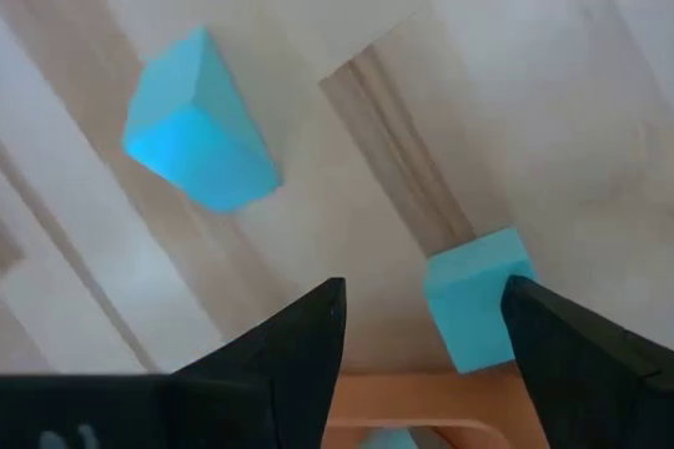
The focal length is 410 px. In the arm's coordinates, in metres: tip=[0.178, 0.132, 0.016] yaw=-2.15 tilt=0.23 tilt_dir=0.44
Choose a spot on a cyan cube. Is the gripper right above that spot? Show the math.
Cyan cube: pixel (191, 135)
Going straight down, the gripper lands at: (432, 296)
Offset right in the image ≈ -0.067 m
Offset up in the image ≈ 0.042 m
Image right, in the arm's axes = (cos(yaw), sin(yaw)) = (cos(-2.15), sin(-2.15)) = (-0.547, -0.837)
Image up, in the arm's axes = (-sin(yaw), cos(yaw)) = (0.837, -0.547)
Move = offset right * image right + offset up * image up = -0.067 * (-0.547, -0.837) + 0.042 * (0.837, -0.547) = (0.072, 0.033) m
Target = tip + move = (0.178, 0.132) + (0.072, 0.033) = (0.250, 0.165) m
Distance to move = sqrt(0.072^2 + 0.033^2) = 0.079 m
Lined up (within 0.02 m)? 0.079 >= 0.02, so no
